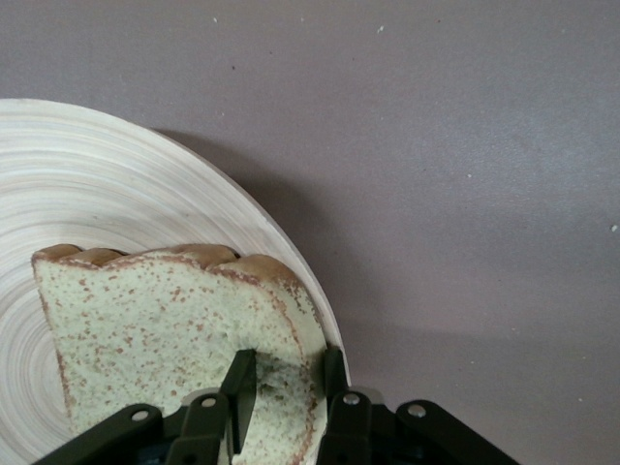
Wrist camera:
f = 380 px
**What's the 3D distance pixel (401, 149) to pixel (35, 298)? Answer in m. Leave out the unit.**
0.216

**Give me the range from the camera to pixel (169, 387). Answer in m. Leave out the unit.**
0.179

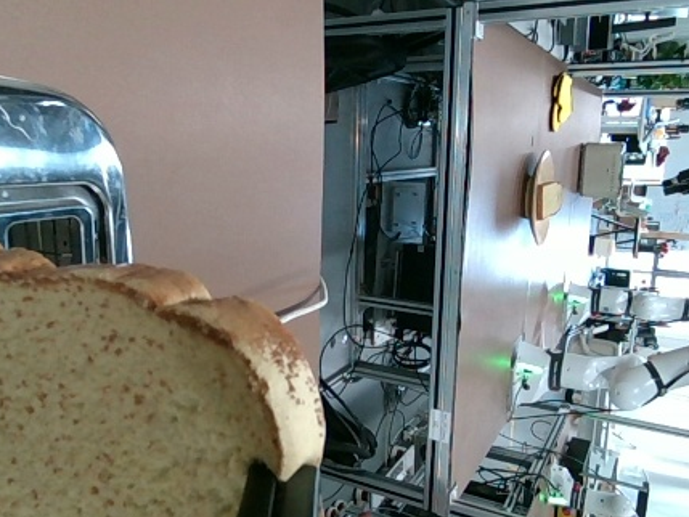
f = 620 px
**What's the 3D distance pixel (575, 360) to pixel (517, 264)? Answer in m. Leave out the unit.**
0.358

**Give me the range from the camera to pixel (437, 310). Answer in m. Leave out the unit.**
1.419

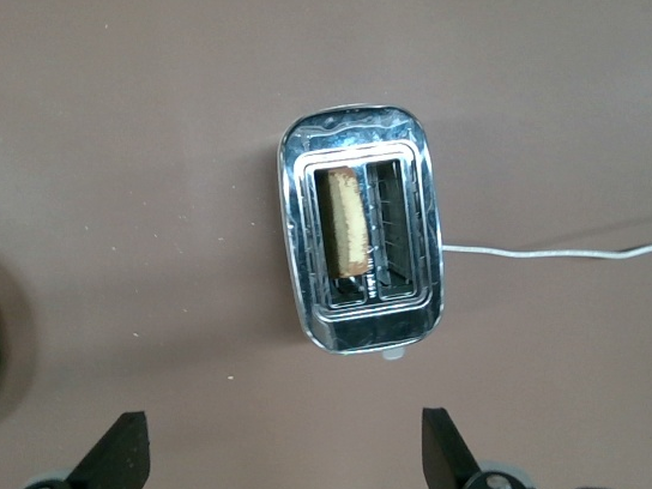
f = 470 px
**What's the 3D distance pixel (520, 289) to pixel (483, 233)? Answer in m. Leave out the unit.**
0.102

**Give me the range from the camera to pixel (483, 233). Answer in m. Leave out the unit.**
0.660

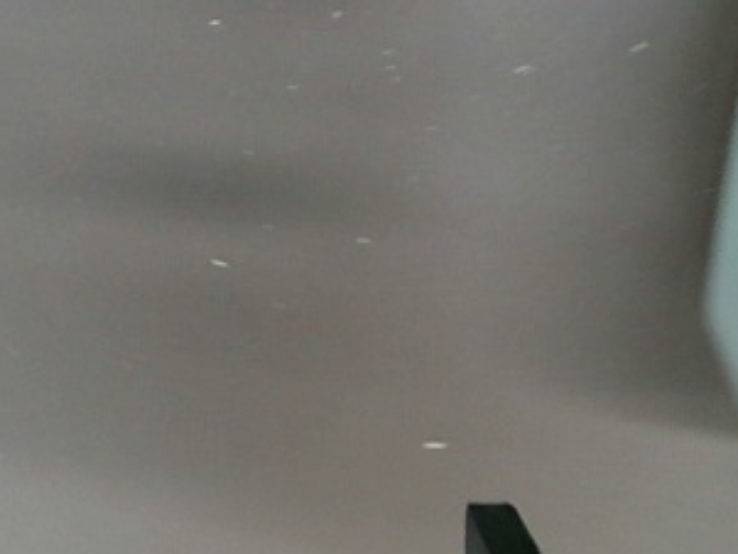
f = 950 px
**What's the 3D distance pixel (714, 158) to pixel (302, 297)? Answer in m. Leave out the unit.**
0.197

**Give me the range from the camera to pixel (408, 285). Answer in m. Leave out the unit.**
0.463

